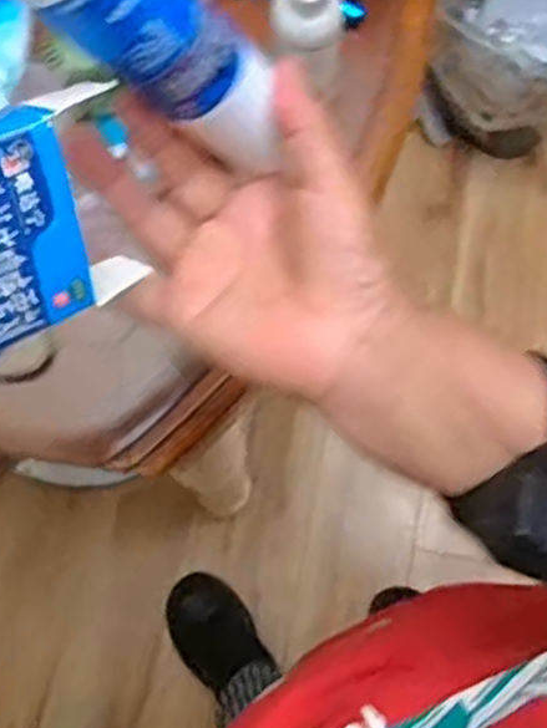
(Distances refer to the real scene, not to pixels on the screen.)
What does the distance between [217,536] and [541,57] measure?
794mm

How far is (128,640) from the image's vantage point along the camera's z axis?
1.225 m

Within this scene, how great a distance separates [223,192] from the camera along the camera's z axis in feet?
1.212

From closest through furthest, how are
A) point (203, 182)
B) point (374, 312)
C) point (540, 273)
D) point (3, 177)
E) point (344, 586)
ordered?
point (3, 177) → point (374, 312) → point (203, 182) → point (344, 586) → point (540, 273)

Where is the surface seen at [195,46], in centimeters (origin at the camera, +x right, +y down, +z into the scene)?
(-2.6, -10.5, 29.8)

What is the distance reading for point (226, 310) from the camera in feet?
1.157

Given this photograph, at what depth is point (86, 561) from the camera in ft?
4.034

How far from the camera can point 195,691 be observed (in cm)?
121.5

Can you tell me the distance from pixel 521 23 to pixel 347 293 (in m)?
1.054

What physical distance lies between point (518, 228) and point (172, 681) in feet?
2.588

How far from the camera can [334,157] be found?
0.339 meters

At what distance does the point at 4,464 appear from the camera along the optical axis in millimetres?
1206

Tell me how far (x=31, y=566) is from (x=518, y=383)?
100.0cm

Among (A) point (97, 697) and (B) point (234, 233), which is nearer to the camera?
(B) point (234, 233)

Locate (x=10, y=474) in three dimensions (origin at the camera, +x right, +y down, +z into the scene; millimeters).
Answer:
(-333, 138, 1208)

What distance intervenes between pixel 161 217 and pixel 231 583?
0.921 meters

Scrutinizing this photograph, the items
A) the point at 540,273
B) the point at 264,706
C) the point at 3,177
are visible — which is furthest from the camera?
the point at 540,273

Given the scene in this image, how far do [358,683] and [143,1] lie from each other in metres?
0.303

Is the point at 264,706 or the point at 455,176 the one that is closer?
the point at 264,706

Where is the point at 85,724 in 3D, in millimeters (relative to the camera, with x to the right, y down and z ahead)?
(-234, 448, 1214)

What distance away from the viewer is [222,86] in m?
0.322

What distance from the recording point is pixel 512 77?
1.125 m

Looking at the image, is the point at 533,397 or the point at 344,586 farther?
the point at 344,586
